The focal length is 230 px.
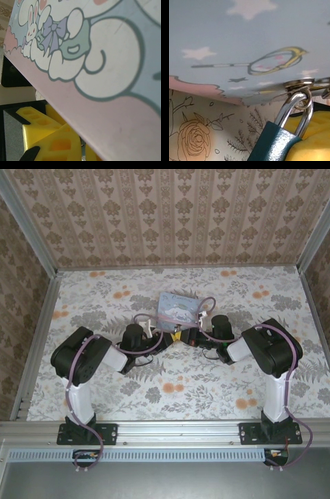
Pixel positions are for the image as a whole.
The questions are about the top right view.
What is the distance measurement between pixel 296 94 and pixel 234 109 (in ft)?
0.259

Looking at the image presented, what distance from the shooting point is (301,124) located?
101 mm

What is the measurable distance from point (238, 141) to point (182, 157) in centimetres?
5.6

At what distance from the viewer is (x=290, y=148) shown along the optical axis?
9.1 centimetres

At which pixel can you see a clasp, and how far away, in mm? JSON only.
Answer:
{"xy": [300, 85], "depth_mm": 103}

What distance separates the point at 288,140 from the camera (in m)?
0.090

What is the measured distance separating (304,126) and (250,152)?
0.086m

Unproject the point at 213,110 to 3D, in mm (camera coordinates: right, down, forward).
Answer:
(-23, 20, 147)

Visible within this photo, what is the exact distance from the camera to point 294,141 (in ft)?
0.300

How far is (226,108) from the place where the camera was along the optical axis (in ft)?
0.524

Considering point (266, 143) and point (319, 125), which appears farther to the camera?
point (319, 125)

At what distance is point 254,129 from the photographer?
0.622ft

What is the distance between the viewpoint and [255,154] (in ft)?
0.293

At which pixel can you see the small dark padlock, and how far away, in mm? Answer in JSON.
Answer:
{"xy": [269, 154], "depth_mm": 87}

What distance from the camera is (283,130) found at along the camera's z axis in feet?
0.291

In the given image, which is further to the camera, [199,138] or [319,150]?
[199,138]

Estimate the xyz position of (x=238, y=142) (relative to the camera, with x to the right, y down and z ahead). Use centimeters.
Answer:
(-0.8, 4.5, 16.4)

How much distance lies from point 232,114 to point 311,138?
79 mm

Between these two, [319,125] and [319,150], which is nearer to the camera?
[319,150]
